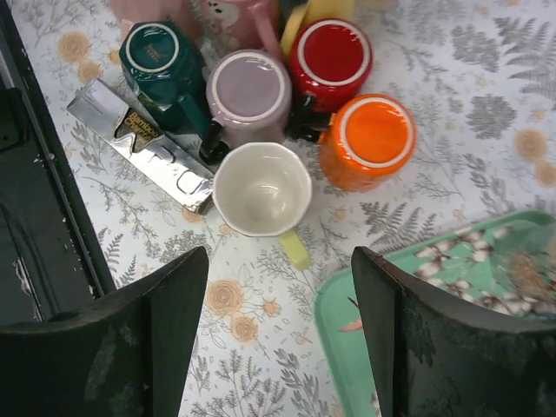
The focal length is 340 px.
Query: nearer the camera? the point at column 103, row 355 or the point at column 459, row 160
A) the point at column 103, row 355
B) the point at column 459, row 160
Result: A
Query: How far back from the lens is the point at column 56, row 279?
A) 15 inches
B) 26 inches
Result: A
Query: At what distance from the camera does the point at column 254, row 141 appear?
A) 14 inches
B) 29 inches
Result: A
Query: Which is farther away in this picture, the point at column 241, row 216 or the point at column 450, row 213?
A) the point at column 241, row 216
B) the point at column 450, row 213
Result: B
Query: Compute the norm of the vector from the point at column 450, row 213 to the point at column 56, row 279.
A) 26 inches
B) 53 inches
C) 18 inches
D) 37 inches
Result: C
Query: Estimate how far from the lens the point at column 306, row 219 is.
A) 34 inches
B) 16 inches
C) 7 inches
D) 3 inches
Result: B
